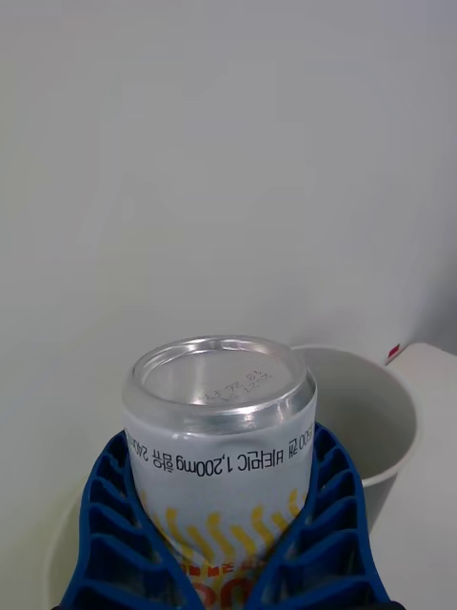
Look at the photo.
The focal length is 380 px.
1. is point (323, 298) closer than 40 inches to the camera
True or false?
true
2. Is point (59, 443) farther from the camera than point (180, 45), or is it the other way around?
point (59, 443)
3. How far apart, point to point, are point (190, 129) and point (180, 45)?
2.3 inches
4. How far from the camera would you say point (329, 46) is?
14.4 inches
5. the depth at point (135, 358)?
14.2 inches
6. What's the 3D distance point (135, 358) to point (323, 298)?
11.1 inches
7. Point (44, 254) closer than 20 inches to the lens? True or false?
true
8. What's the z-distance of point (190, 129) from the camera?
12.3 inches
